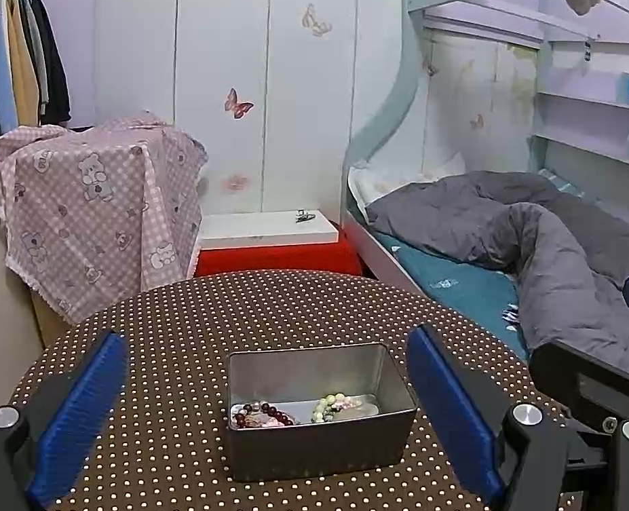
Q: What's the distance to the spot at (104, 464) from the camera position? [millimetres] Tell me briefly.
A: It's roughly 283 millimeters from the lens.
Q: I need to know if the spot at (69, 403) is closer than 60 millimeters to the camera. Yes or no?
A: No.
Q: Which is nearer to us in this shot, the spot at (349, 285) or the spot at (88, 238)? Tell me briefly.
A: The spot at (349, 285), by the look of it.
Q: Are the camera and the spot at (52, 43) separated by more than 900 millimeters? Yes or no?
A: Yes.
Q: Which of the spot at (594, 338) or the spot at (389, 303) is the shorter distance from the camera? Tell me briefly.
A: The spot at (389, 303), by the look of it.
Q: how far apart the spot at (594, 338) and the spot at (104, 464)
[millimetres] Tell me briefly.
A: My estimate is 917 millimeters.
